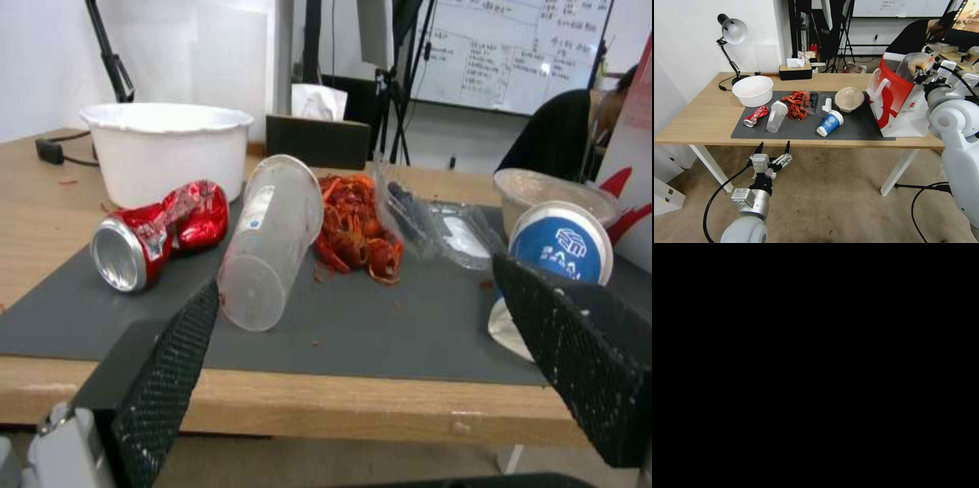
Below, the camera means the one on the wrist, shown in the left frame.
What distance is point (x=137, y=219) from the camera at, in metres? 0.301
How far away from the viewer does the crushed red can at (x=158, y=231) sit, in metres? 0.308
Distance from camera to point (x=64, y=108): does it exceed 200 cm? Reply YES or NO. NO.
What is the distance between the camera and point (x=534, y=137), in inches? 67.4
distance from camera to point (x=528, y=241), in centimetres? 32.8
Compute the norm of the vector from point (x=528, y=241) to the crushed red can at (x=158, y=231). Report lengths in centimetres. 35.8
